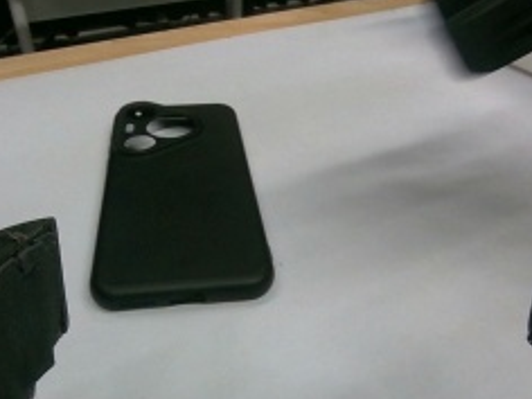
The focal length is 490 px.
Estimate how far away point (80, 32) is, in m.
2.027
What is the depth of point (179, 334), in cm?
19.5
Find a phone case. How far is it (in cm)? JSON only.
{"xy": [179, 204], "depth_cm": 24.3}
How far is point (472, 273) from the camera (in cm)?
22.6
